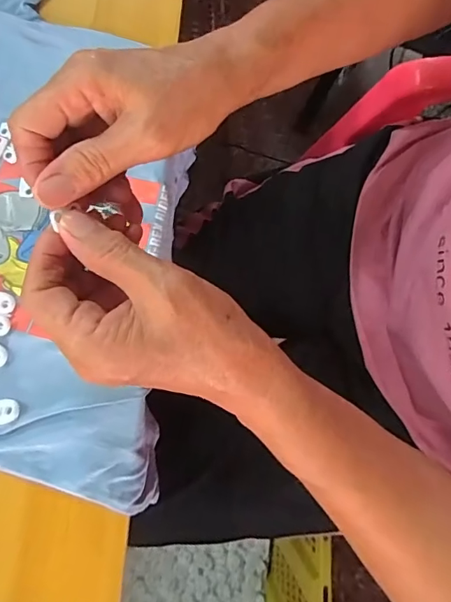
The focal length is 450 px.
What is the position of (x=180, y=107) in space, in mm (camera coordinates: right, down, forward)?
(-22, -95, 202)

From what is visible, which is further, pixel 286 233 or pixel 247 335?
pixel 286 233

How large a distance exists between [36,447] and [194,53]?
278 mm

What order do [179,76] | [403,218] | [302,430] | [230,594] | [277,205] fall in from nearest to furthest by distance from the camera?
1. [179,76]
2. [302,430]
3. [403,218]
4. [277,205]
5. [230,594]

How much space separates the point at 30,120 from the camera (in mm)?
196

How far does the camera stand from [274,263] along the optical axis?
520 millimetres

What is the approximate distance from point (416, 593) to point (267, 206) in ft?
1.11

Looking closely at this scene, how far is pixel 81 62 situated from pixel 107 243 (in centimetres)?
8.8

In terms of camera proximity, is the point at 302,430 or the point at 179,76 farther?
the point at 302,430

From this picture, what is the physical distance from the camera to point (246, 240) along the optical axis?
51.2cm

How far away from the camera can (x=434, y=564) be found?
0.27m

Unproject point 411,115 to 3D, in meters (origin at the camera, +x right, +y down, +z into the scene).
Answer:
(0.191, -0.201, 0.463)

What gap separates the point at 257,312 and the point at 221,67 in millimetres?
349

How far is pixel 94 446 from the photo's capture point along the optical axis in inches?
13.09

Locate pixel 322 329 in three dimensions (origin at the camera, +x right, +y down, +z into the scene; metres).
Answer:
(0.102, 0.018, 0.532)

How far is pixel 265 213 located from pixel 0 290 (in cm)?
28.9

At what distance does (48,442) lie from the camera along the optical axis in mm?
331

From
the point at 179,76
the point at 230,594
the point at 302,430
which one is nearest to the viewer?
the point at 179,76

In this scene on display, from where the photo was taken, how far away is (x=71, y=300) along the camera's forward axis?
0.21 m

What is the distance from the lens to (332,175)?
19.18 inches

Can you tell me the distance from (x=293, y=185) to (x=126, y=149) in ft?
1.05

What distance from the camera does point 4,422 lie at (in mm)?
324

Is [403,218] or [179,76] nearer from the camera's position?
[179,76]
